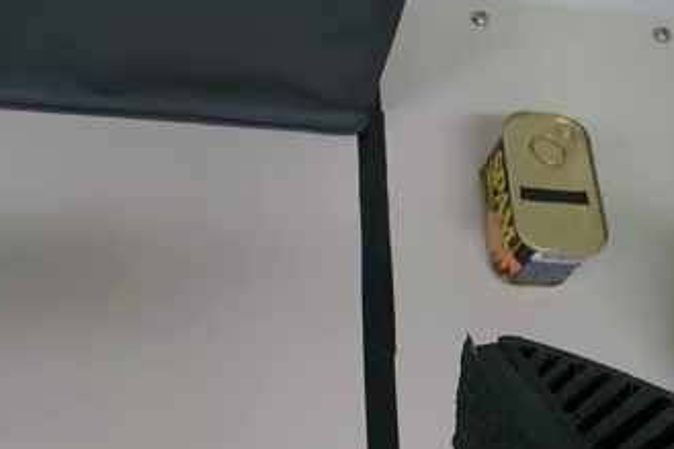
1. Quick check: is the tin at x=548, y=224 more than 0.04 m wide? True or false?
True.
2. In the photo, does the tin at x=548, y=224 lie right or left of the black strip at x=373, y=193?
right
